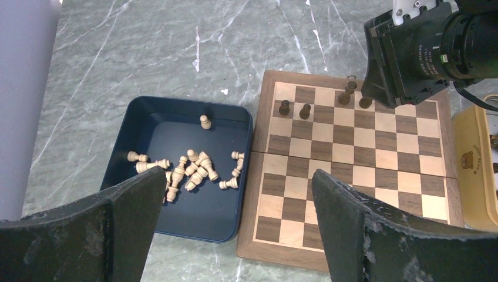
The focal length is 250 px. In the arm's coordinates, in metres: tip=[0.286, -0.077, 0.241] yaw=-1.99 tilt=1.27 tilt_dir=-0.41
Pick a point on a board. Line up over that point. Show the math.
Board: pixel (352, 170)
Spot straight below the gripper: (248, 212)
Gap right in the image ≈ 0.147 m
Gap up in the image ≈ 0.057 m
Image right, in the arm's axes = (cos(yaw), sin(yaw)) = (cos(-1.99), sin(-1.99)) = (-0.407, -0.913)
Image up, in the arm's axes = (-sin(yaw), cos(yaw)) = (0.913, -0.407)
Move = gap right · image right + gap up · image up = 0.147 · (-0.407, -0.913) + 0.057 · (0.913, -0.407) = (-0.008, -0.157) m
New position = tip + move = (0.286, -0.077) + (-0.008, -0.157) = (0.278, -0.234) m
Distance to move = √((-0.008)² + (-0.157)²) = 0.157 m
Already lined up (within 0.02 m)? 0.157 ≥ 0.02, so no
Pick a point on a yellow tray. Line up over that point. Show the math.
Yellow tray: pixel (478, 170)
Spot straight below the gripper: (248, 212)
Gap right in the image ≈ 0.309 m
Gap up in the image ≈ 0.052 m
Image right, in the arm's axes = (cos(yaw), sin(yaw)) = (cos(-1.99), sin(-1.99)) = (-0.407, -0.913)
Image up, in the arm's axes = (-sin(yaw), cos(yaw)) = (0.913, -0.407)
Move = gap right · image right + gap up · image up = 0.309 · (-0.407, -0.913) + 0.052 · (0.913, -0.407) = (-0.078, -0.303) m
New position = tip + move = (0.286, -0.077) + (-0.078, -0.303) = (0.208, -0.380) m
Distance to move = √((-0.078)² + (-0.303)²) = 0.313 m
Already lined up (within 0.02 m)? 0.313 ≥ 0.02, so no
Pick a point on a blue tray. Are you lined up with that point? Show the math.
Blue tray: pixel (170, 132)
Spot straight below the gripper: (248, 212)
Gap right in the image ≈ -0.128 m
Gap up in the image ≈ 0.128 m
Image right, in the arm's axes = (cos(yaw), sin(yaw)) = (cos(-1.99), sin(-1.99)) = (-0.407, -0.913)
Image up, in the arm's axes = (-sin(yaw), cos(yaw)) = (0.913, -0.407)
Move = gap right · image right + gap up · image up = -0.128 · (-0.407, -0.913) + 0.128 · (0.913, -0.407) = (0.169, 0.065) m
New position = tip + move = (0.286, -0.077) + (0.169, 0.065) = (0.455, -0.012) m
Distance to move = √(0.169² + 0.065²) = 0.181 m
Lined up (within 0.02 m)? 0.181 ≥ 0.02, so no
